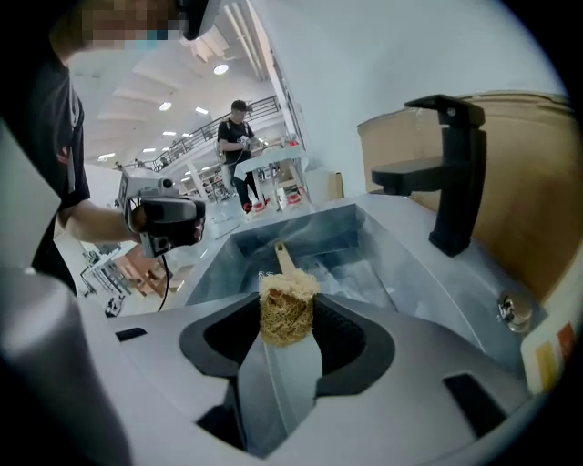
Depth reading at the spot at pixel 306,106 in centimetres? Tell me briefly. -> 106.7 centimeters from the camera.
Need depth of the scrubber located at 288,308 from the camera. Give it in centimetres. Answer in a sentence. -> The camera is 9.8 centimeters from the scrubber located at 288,308.
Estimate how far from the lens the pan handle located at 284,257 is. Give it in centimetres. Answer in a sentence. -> The camera is 31.4 centimeters from the pan handle located at 284,257.
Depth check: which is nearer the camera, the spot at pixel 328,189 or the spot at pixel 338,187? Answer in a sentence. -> The spot at pixel 338,187 is in front.
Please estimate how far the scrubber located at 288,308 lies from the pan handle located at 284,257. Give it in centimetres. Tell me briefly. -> Roughly 21.7 centimeters in a straight line.
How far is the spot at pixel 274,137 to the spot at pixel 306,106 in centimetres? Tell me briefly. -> roughly 479.6 centimeters
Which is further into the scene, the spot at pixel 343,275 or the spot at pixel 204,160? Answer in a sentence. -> It's the spot at pixel 204,160.
